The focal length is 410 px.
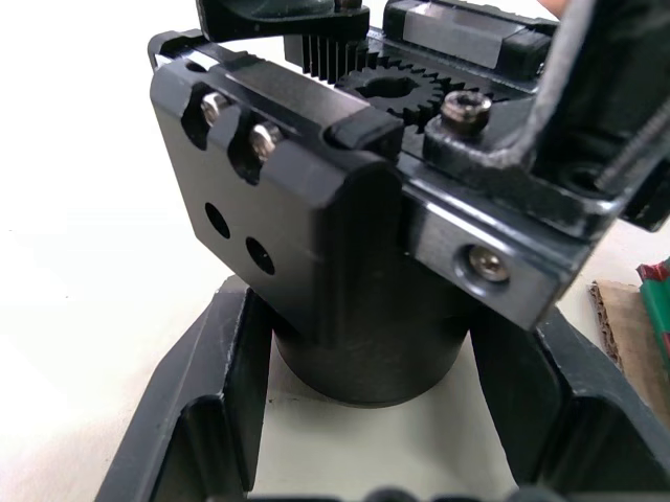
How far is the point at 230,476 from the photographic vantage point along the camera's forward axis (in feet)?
0.21

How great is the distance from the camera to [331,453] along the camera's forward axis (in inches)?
3.43

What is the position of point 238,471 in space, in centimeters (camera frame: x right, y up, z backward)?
(-1.5, -3.5, -6.5)

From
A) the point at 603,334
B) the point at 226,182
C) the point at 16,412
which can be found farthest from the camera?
the point at 603,334

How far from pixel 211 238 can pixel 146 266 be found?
63 mm

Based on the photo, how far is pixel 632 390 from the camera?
0.06 m

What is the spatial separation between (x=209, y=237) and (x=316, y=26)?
4.4cm

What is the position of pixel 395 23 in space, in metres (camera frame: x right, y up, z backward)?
(0.011, 0.040, -0.073)

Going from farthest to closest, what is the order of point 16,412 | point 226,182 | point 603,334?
point 603,334 > point 16,412 > point 226,182

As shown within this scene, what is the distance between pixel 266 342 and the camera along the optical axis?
7.8cm

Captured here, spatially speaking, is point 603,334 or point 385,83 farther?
point 603,334

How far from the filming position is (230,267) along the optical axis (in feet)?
0.22

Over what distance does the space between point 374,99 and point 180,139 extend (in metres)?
0.03

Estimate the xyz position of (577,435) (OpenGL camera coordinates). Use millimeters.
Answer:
(36, -27, -60)

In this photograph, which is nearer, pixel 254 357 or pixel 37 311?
pixel 254 357

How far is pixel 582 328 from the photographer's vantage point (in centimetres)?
11.5

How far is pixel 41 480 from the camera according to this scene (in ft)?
0.27

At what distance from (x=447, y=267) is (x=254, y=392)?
40mm

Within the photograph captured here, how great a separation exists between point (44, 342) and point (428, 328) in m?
0.09

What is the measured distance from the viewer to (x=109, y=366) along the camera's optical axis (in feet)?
0.32

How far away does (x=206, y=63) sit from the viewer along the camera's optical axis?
63 mm

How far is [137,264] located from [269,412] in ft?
0.20
